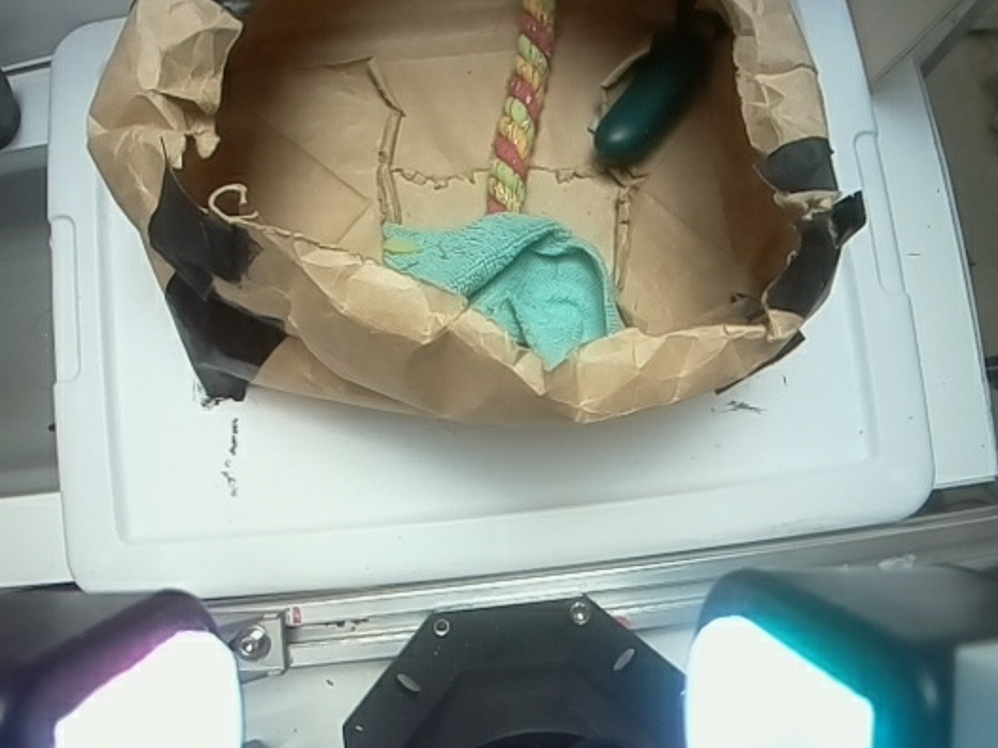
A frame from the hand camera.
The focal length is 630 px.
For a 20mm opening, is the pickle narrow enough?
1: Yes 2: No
2
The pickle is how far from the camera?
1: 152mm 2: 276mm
2
